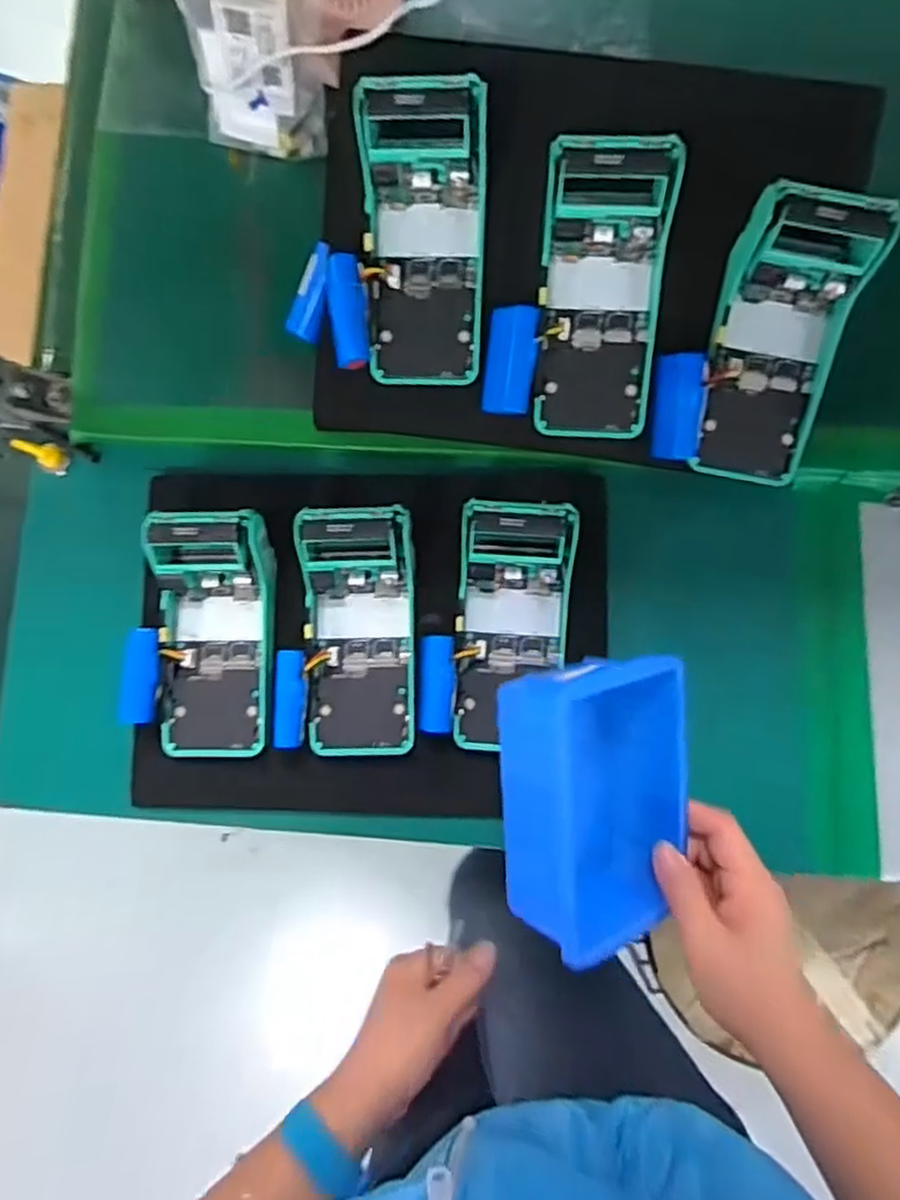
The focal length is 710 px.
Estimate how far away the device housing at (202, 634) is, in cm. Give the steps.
Edges: (208, 512), (208, 758)
Actual size ≈ 17.6 cm
Apparent size = 758 - 512 = 246 px
Depth = focal length · actual size / apparent size = 710 · 17.6 / 246 = 50.8 cm
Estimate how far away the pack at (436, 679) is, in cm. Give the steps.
Edges: (436, 634), (436, 736)
Actual size ≈ 7.1 cm
Apparent size = 736 - 634 = 102 px
Depth = focal length · actual size / apparent size = 710 · 7.1 / 102 = 49.4 cm
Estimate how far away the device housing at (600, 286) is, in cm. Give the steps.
Edges: (618, 135), (594, 440)
Actual size ≈ 19.9 cm
Apparent size = √((618 - 594)² + (440 - 135)²) = 306 px
Depth = focal length · actual size / apparent size = 710 · 19.9 / 306 = 46.2 cm
